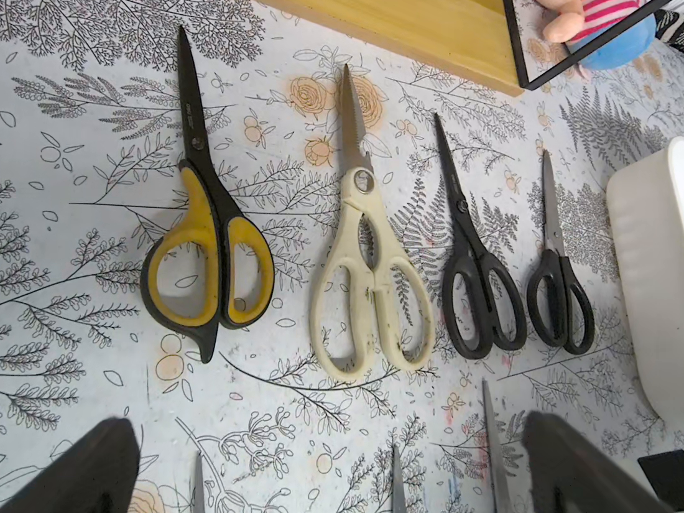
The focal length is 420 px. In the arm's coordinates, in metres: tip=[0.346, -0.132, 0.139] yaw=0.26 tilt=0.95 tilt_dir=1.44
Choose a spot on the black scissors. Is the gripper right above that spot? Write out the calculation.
Black scissors: at (470, 262)
Where the gripper would land: (197, 403)
Gap right in the image ≈ 0.179 m
Gap up in the image ≈ 0.081 m
Image right, in the arm's axes = (cos(yaw), sin(yaw)) = (cos(0.26), sin(0.26)) = (0.966, 0.257)
Image up, in the arm's axes = (-sin(yaw), cos(yaw)) = (-0.257, 0.966)
Move = gap right · image right + gap up · image up = 0.179 · (0.966, 0.257) + 0.081 · (-0.257, 0.966) = (0.152, 0.124) m
Target = tip + move = (0.346, -0.132) + (0.152, 0.124) = (0.498, -0.008) m
Length of the move = √(0.152² + 0.124²) = 0.196 m
Lined up (within 0.02 m)? 0.196 ≥ 0.02, so no
